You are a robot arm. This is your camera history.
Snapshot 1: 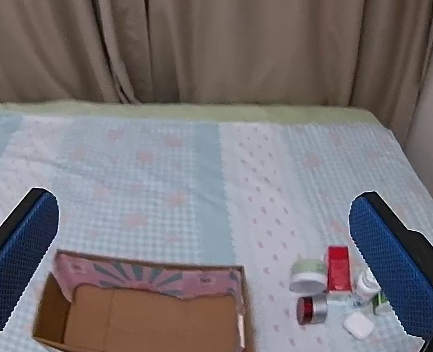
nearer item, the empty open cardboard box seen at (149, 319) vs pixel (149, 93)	empty open cardboard box seen at (149, 319)
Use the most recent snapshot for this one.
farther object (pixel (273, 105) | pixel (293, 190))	pixel (273, 105)
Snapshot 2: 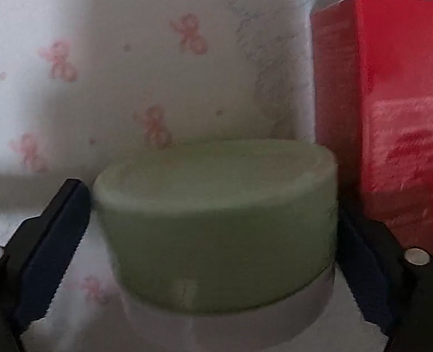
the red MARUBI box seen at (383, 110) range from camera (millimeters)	108
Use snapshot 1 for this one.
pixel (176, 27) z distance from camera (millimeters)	945
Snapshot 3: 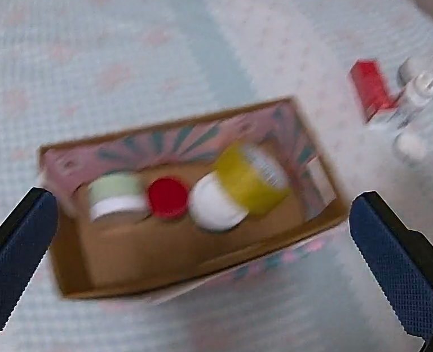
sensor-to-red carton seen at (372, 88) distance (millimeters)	537
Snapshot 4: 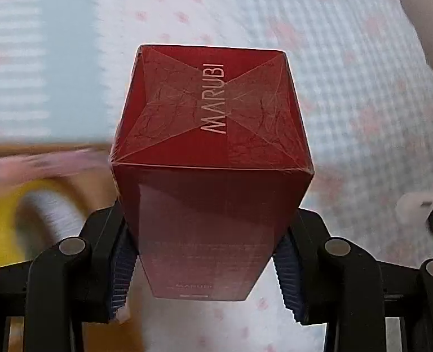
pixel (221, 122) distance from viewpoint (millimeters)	77
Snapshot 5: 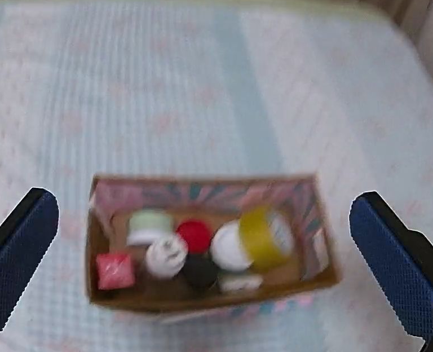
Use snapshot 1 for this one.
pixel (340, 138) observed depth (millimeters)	1044
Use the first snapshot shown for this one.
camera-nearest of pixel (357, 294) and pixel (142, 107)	pixel (357, 294)
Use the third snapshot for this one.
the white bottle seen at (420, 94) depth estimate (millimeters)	475
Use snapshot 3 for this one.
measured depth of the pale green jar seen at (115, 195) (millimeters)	407
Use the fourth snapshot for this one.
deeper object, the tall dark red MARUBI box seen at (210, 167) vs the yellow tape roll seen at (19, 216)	yellow tape roll
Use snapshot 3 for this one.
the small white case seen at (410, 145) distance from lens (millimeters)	532
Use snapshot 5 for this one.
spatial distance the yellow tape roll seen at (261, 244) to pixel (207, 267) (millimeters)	82
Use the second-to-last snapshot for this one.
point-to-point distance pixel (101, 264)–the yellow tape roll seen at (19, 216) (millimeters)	223
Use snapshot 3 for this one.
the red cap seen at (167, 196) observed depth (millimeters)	441
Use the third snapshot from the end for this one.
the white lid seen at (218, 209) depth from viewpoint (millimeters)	422
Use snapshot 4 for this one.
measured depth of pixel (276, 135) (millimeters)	76
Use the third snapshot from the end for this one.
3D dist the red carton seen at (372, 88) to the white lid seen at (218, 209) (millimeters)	339
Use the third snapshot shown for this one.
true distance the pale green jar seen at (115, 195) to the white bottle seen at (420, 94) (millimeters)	471
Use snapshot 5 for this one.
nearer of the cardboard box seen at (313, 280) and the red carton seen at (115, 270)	red carton
